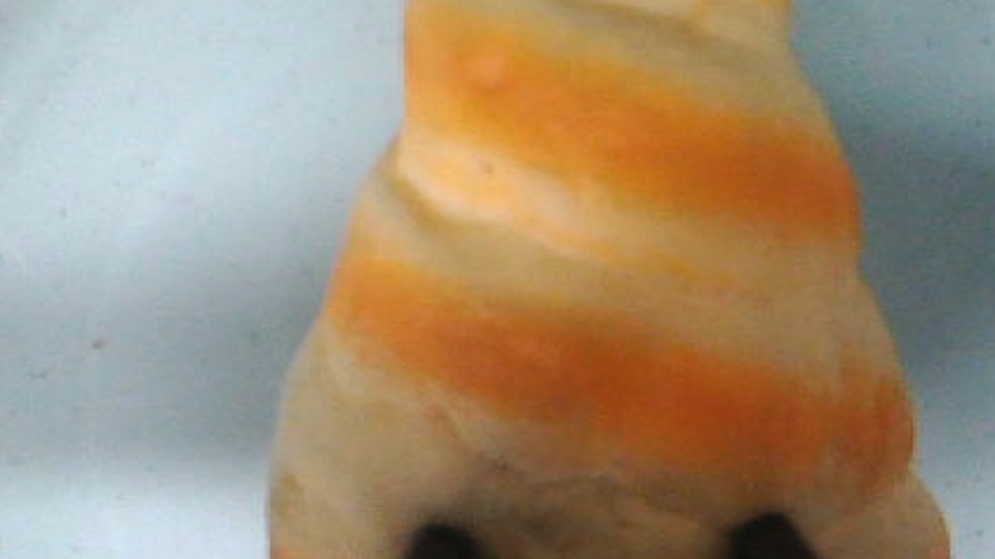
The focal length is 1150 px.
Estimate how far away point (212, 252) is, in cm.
14.0
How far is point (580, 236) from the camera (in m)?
0.110
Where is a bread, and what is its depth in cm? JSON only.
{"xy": [618, 325], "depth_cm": 10.9}
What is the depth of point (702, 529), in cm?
11.1
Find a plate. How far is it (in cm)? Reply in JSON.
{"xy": [69, 116], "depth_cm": 13.1}
